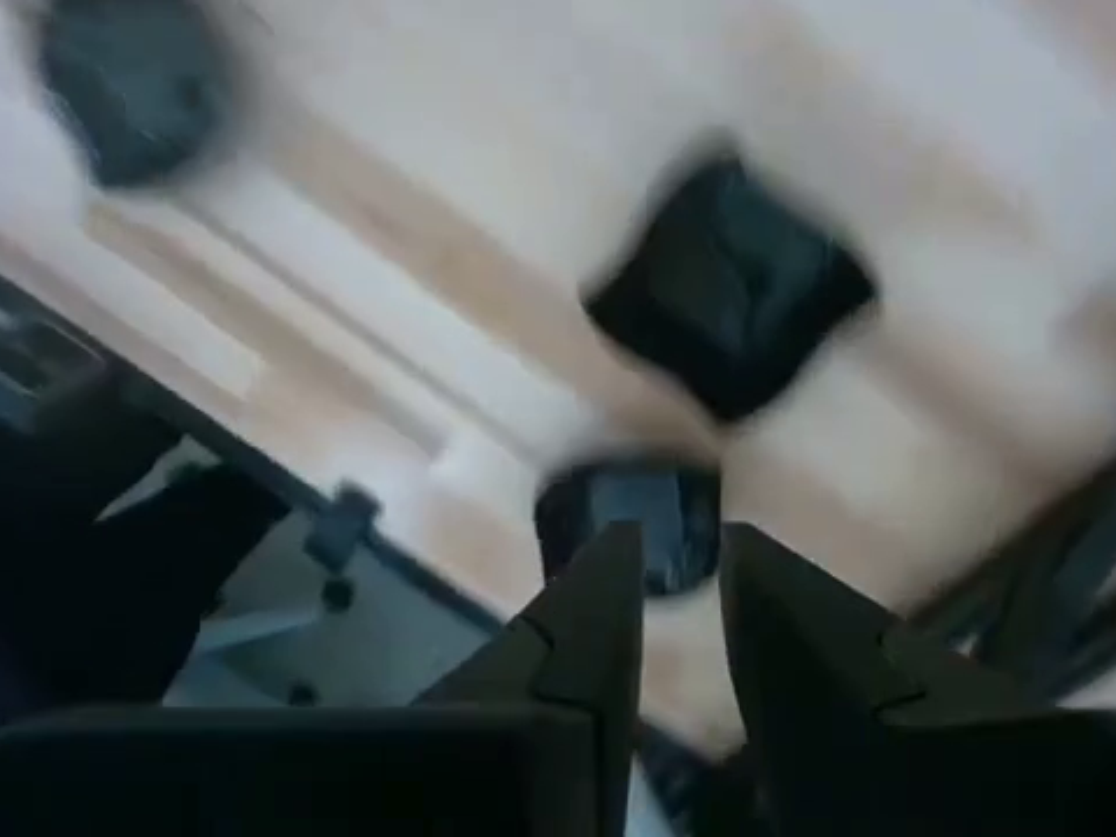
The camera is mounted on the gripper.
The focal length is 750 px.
> How far should the jaws open to grab the square plate near (731, 284)?
Around 3.3 in across.
